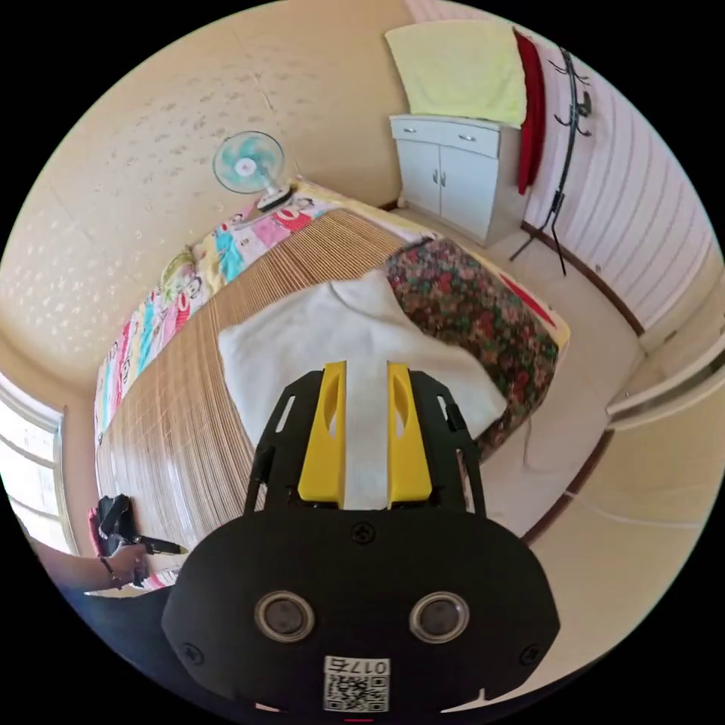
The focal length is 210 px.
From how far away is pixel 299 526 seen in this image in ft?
0.145

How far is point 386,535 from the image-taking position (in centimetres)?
4.3

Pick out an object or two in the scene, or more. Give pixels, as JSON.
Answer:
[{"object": "bed", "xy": [188, 422]}, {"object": "cartoon-print sheet", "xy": [227, 254]}, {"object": "white long sleeve shirt", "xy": [340, 339]}, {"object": "folded white shirt", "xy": [302, 339]}]

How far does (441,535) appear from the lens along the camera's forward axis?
4.2 cm

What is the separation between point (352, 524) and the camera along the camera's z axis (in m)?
0.046

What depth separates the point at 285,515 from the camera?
0.153 ft

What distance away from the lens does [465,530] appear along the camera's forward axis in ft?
0.138

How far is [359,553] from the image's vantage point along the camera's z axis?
3.9 cm
